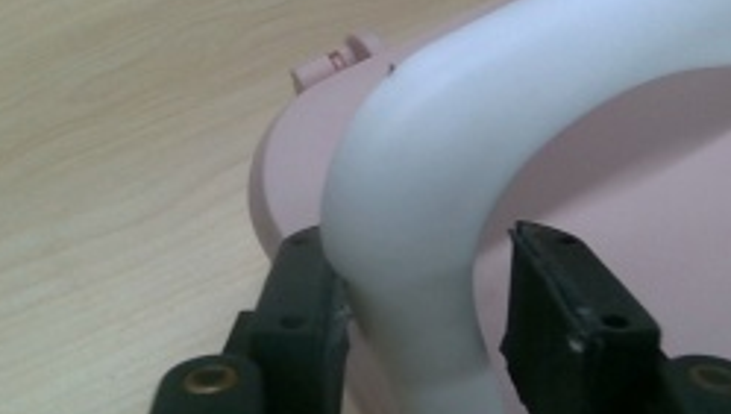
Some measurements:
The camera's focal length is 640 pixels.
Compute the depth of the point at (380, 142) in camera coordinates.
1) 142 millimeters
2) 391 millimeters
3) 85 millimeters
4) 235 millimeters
3)
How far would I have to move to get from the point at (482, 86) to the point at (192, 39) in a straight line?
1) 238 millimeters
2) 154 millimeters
1)
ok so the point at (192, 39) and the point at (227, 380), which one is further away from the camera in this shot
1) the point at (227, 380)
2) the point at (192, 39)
2)
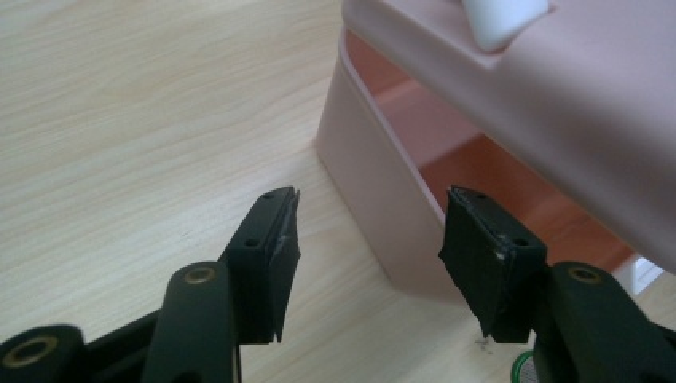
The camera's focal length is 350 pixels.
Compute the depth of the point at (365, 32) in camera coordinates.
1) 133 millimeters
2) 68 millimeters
1)
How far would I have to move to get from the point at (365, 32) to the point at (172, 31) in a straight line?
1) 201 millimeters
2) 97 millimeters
1)
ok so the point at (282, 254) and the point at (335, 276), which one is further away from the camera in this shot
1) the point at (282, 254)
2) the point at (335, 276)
2)
